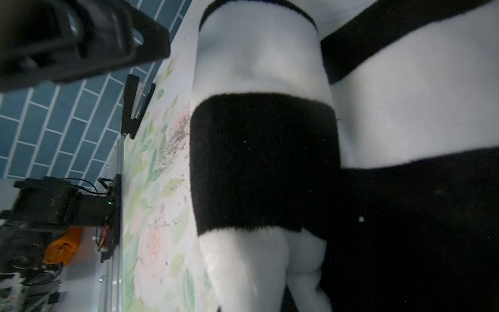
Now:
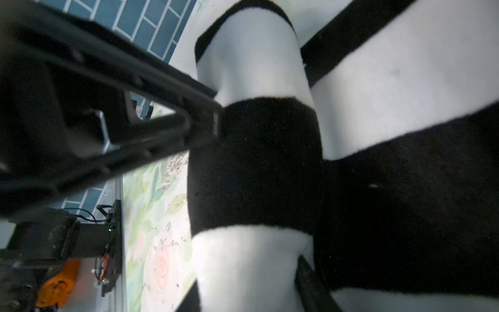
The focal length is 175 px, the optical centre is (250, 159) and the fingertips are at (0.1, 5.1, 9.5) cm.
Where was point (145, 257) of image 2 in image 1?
[140, 232]
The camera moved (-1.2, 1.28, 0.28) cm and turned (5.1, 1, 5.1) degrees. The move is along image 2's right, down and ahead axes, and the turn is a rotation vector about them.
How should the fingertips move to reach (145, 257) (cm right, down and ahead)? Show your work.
Match in image 1: (140, 232)
Lens distortion: small
With the camera's turn undone = (140, 232) rotated by (-5.1, -1, -5.1) degrees = (139, 262)
Shift in x = 139 - 145 = -6 px, too small to triangulate
Estimated depth ≈ 28.1 cm
Right of the camera ≈ -17.0 cm
Down from the camera ≈ 14.5 cm
Offset = (right, down, depth) - fingertips = (-17.0, 14.5, 28.1) - (0.1, 5.1, 9.5) = (-17.1, 9.4, 18.6) cm
Between the fingers? no
